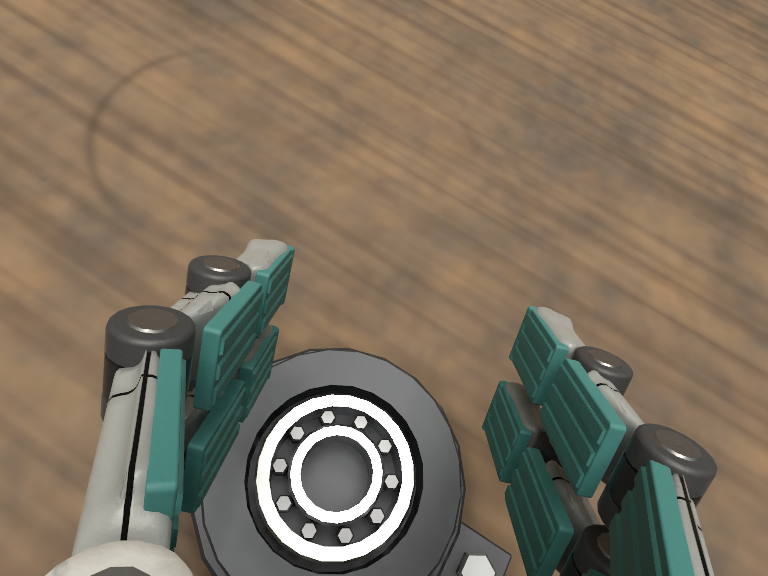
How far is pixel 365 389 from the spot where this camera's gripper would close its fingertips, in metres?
0.065

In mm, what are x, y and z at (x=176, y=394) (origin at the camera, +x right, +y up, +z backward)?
(-31, -16, -74)

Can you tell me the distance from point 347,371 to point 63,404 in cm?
11.9

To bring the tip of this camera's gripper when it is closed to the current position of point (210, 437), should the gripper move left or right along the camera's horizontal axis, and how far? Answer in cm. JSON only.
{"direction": "left", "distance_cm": 4.1}

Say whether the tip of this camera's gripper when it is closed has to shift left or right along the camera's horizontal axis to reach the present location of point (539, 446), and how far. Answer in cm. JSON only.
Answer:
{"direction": "right", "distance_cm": 4.0}

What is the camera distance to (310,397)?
0.217 meters

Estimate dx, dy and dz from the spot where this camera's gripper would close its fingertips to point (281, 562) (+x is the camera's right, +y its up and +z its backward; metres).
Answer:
(-0.039, -0.074, -0.029)

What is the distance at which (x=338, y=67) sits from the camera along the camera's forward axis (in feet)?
1.052

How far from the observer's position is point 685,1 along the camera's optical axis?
0.420 m

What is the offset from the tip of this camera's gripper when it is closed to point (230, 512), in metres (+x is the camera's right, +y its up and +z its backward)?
(-0.059, -0.058, -0.033)

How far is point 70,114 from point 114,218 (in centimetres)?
7.4

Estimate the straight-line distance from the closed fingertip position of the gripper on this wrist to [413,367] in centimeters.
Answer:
9.3

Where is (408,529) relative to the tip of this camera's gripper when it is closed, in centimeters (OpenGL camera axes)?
(0.6, -6.8, -4.0)

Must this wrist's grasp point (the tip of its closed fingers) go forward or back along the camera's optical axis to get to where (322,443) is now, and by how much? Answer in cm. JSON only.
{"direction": "forward", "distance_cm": 5.9}

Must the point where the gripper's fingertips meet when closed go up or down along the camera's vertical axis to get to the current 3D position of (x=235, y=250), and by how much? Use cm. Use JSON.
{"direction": "up", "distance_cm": 4.2}

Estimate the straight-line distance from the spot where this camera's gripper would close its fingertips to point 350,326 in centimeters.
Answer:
9.8

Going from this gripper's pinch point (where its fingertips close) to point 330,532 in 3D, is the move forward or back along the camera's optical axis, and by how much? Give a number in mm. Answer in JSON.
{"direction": "forward", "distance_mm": 48}

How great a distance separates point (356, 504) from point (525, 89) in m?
0.285

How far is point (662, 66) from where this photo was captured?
0.375 m

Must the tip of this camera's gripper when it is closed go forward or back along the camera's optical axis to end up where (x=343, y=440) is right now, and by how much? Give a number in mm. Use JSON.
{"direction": "forward", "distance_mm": 58}
